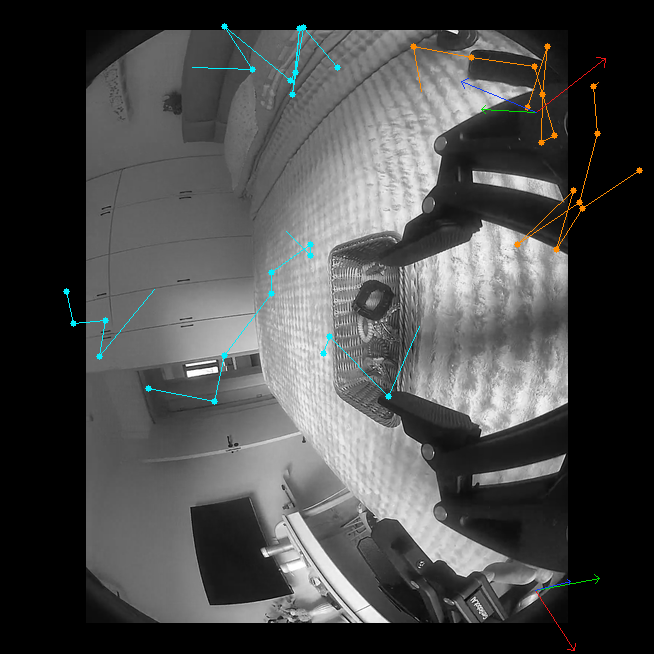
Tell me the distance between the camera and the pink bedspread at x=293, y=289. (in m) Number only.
0.76
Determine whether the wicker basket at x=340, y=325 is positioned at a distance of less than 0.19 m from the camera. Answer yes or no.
No.
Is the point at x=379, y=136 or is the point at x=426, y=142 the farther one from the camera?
point at x=379, y=136
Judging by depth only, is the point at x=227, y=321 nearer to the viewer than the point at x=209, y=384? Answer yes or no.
Yes.
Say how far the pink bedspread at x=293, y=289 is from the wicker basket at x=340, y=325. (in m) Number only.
0.37
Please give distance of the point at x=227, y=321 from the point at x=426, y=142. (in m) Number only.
2.09
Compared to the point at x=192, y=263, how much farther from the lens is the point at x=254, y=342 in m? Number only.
0.38
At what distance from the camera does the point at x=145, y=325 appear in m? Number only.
1.61
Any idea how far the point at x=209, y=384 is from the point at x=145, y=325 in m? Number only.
2.25
